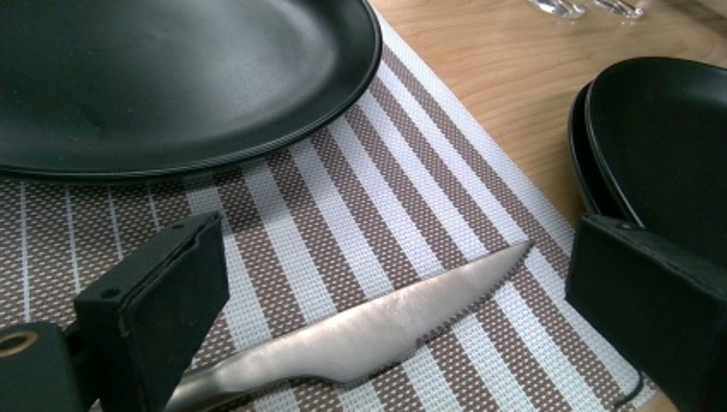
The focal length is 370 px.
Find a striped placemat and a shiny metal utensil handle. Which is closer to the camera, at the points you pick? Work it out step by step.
Striped placemat: pixel (396, 194), depth ~ 16.2 cm
Shiny metal utensil handle: pixel (348, 345), depth ~ 12.0 cm
Compare the depths: 12.0 < 16.2
Closer to the camera: shiny metal utensil handle
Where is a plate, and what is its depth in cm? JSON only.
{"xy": [158, 88], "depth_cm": 16.3}
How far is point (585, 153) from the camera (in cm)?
15.5
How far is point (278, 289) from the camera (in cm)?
12.7
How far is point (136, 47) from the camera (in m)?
0.176
